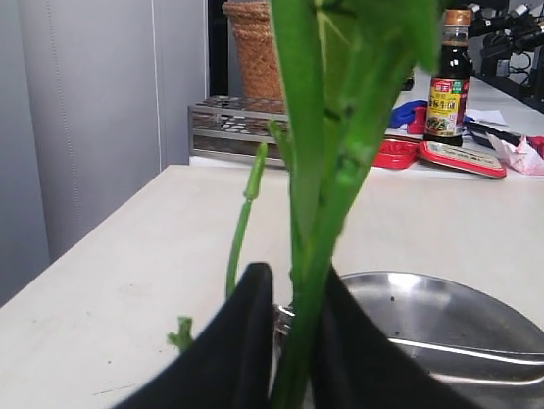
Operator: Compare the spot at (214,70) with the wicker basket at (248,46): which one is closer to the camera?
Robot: wicker basket at (248,46)
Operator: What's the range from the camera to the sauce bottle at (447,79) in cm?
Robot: 79.5
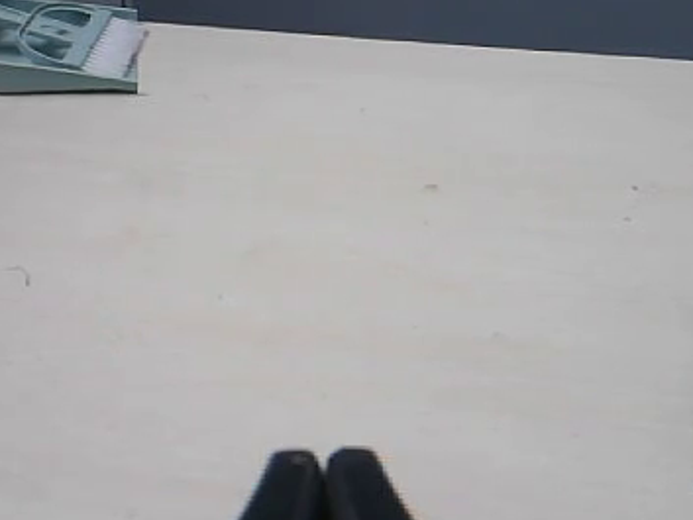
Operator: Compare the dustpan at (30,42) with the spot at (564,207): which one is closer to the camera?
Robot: spot at (564,207)
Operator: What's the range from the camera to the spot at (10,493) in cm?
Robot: 32.5
